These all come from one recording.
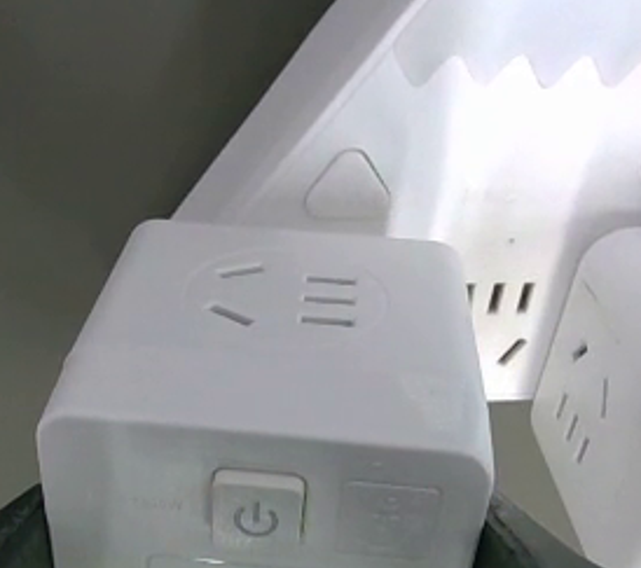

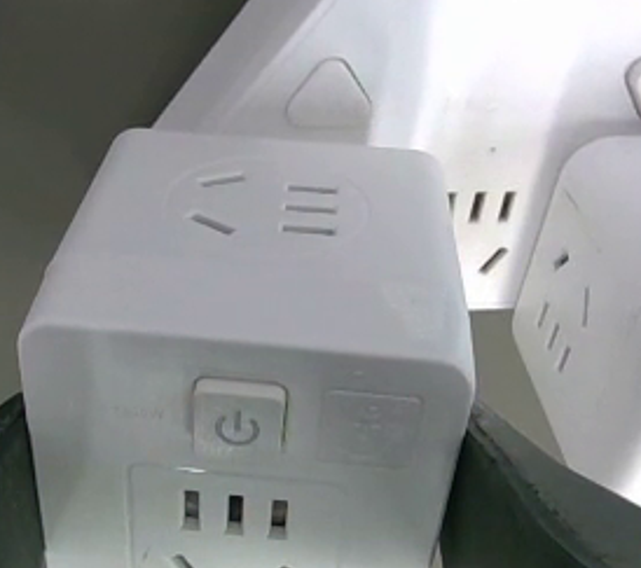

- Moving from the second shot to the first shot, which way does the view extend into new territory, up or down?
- up
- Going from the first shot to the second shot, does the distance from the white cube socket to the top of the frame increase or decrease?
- decrease
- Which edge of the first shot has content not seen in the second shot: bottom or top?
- top
